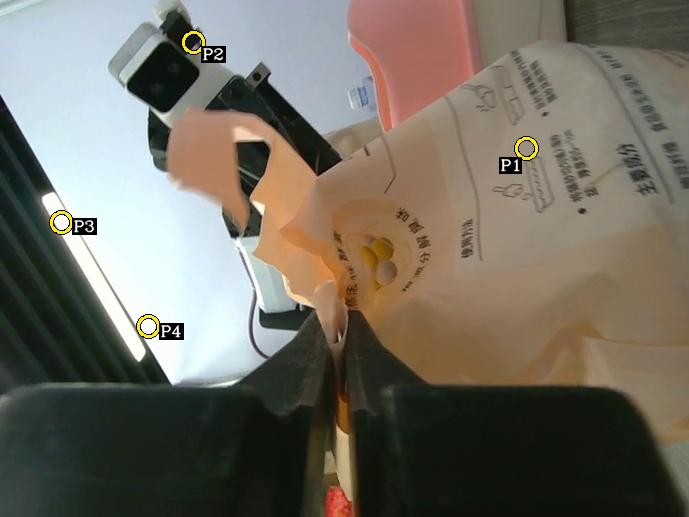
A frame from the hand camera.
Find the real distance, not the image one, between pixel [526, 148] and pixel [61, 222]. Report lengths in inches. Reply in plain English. Straight line: 110.7 in.
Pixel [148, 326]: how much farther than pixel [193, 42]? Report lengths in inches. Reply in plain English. 35.7 in more distance.
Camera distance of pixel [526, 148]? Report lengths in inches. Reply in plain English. Depth: 5.7 in.
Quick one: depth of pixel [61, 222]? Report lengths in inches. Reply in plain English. It's 94.0 in away.
